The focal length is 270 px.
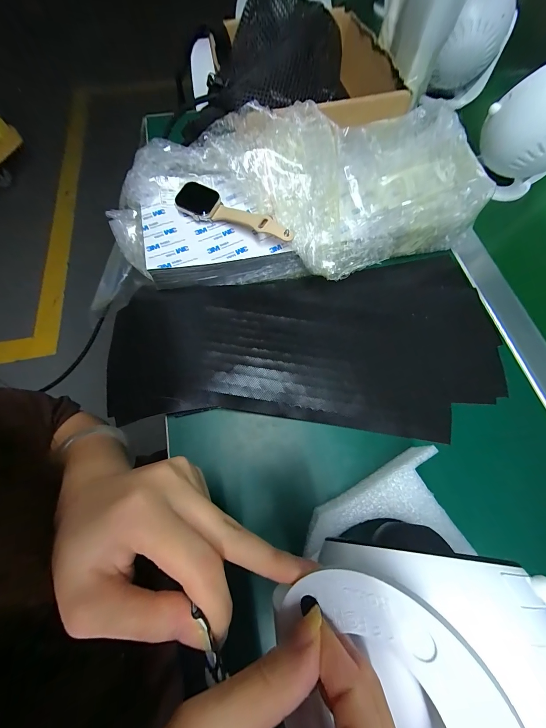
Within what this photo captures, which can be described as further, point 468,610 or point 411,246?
point 411,246

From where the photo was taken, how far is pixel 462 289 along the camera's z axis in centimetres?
29.0

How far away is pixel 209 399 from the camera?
9.50 inches

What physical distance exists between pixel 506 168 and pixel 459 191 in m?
0.15

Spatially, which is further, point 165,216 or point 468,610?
point 165,216

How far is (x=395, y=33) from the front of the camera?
34.0cm

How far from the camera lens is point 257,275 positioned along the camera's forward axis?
0.942ft

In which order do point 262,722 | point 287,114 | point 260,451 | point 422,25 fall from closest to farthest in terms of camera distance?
point 262,722, point 260,451, point 287,114, point 422,25

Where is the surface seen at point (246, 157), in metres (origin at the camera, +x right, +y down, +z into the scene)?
(-0.027, -0.204, 0.263)

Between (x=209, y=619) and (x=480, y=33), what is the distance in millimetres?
660

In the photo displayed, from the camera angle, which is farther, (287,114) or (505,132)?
(505,132)

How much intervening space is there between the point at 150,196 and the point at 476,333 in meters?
0.37

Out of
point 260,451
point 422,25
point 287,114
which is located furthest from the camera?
point 422,25

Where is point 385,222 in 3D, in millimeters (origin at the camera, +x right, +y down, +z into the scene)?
(107, -135, 253)

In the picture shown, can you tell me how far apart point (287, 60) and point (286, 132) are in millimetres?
63

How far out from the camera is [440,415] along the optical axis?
24.4cm

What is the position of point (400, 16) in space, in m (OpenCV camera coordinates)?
(0.160, -0.436, 0.334)

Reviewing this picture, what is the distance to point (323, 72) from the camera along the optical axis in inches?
11.22

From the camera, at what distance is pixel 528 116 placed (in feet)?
0.94

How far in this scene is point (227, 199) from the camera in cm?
29.2

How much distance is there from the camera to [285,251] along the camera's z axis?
10.62 inches

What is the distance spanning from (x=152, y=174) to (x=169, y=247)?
0.292 ft

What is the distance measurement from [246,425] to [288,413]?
4.0 centimetres
